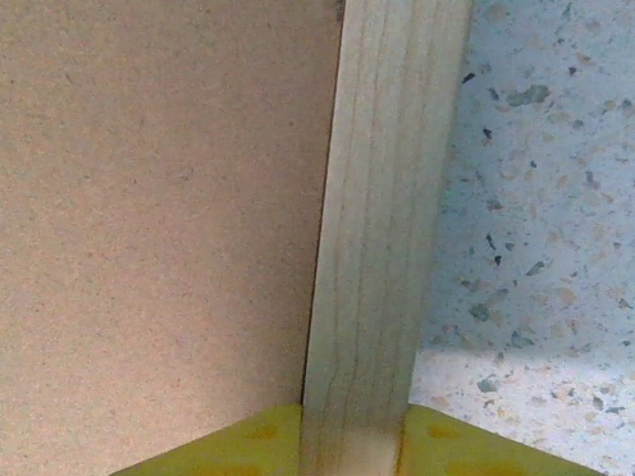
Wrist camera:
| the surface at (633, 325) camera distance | 9.8 cm |
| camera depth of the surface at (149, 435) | 12.2 cm |
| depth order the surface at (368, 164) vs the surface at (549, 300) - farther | the surface at (549, 300) |
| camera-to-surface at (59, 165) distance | 11.1 cm |
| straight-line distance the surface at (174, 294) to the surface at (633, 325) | 9.7 cm |
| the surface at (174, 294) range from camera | 11.3 cm |
